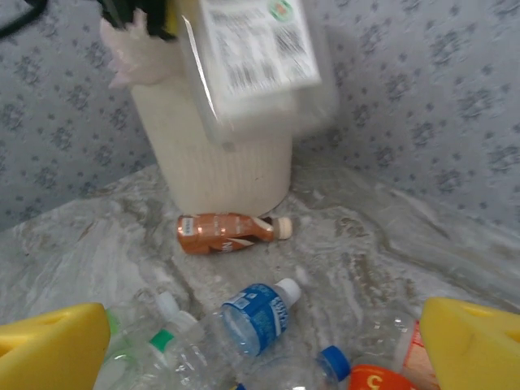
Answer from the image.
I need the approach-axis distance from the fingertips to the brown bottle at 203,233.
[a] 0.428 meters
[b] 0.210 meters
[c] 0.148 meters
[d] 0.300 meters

d

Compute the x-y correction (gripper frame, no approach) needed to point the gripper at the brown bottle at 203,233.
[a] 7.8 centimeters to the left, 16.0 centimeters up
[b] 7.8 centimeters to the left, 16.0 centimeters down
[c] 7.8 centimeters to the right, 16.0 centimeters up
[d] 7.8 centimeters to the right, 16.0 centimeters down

b

